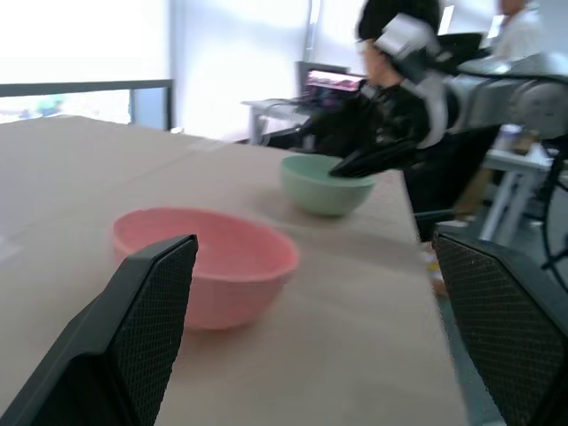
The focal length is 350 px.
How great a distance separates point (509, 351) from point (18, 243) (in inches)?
15.61

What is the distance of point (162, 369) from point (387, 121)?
0.344m

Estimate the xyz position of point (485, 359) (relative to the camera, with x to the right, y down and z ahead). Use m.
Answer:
(0.044, 0.032, 0.076)

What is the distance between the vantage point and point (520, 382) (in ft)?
0.216

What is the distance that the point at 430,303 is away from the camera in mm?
326

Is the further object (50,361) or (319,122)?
(319,122)

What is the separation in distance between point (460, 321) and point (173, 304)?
0.234 ft

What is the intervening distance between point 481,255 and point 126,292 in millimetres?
77

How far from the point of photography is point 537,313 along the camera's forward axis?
62 mm

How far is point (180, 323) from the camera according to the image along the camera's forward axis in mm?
89

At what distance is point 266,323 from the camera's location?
0.888 feet

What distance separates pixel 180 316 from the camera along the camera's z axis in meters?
0.089

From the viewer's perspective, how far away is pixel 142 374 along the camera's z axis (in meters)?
0.066

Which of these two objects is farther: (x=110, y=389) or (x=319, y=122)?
(x=319, y=122)

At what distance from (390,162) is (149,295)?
1.142ft

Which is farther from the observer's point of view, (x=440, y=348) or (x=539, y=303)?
(x=440, y=348)

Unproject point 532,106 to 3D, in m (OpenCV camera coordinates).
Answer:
(0.245, -0.109, 0.342)

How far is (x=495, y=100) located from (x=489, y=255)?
1.155 ft

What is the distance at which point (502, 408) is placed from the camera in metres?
0.072

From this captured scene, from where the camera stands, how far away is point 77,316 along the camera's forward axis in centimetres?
6.5

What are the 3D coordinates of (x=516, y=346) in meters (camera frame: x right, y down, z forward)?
(0.045, 0.025, 0.066)

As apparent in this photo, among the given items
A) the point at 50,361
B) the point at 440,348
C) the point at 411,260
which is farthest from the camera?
the point at 411,260

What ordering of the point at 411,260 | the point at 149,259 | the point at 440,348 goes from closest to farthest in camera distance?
the point at 149,259
the point at 440,348
the point at 411,260
